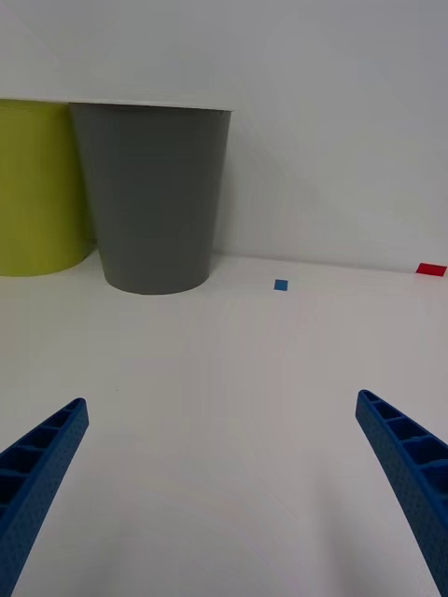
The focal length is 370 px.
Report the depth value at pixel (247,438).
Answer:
11 in.
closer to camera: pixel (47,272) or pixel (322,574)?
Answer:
Pixel (322,574).
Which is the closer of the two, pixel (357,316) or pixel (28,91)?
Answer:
Pixel (357,316).
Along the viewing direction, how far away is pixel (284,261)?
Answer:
25 in.
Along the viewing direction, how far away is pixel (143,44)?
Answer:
20 in.
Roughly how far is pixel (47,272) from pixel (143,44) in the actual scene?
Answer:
14 in.
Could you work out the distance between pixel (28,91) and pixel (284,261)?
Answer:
19 in.
